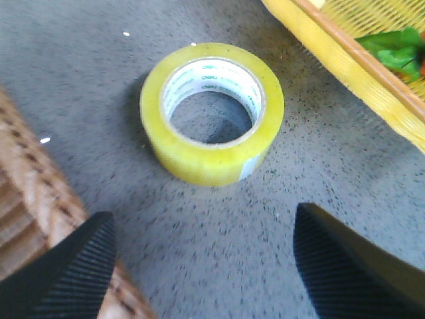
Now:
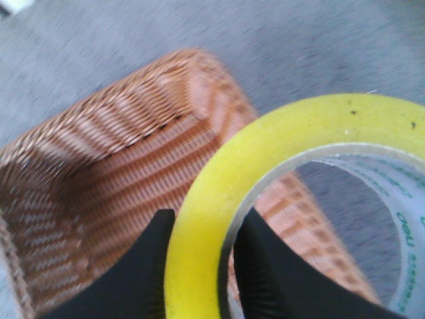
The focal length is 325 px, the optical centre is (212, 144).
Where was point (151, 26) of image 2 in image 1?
out of view
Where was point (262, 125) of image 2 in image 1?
moved
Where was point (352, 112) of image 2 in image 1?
moved
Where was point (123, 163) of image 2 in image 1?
out of view
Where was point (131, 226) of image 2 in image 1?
out of view
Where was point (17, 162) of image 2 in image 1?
out of view
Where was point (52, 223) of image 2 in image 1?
out of view
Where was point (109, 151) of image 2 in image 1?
out of view
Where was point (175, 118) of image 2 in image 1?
out of view
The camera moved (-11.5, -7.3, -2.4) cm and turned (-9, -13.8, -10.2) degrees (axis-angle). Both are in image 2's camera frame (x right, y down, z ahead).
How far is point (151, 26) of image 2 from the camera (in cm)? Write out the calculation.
Match in image 1: out of view, so can't triangulate
Depth: about 39.3 cm
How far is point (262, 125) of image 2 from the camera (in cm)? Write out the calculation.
Match in image 1: it moved, so can't triangulate
Depth: about 8.8 cm
